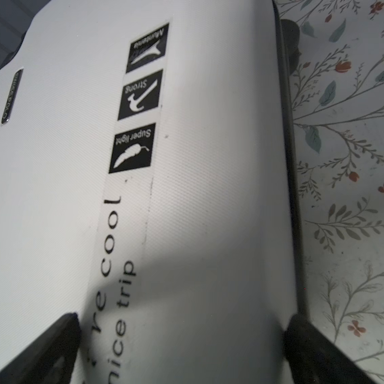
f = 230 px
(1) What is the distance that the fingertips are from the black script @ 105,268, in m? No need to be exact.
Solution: 0.04
